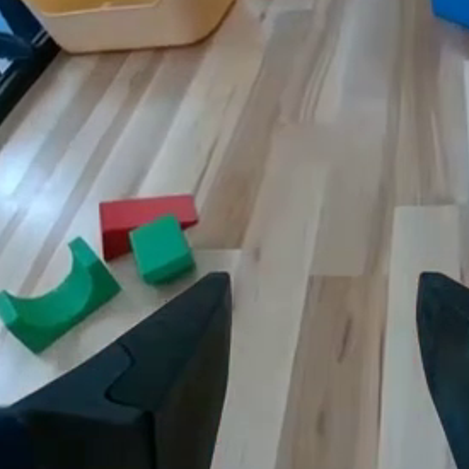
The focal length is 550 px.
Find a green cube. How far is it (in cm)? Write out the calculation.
Location: (161, 251)
Endpoints: (136, 260), (184, 240)
Span in pixels = √((184 − 136)² + (260 − 240)²) = 52 px
Real span ≈ 3.0 cm
Depth = focal length × real span ÷ span in pixels = 550 × 3.0 ÷ 52 = 31.7 cm
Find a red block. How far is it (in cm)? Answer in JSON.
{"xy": [127, 214], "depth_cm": 34.8}
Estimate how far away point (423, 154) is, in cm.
34.8
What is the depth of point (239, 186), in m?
0.37
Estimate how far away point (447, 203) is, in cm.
31.5
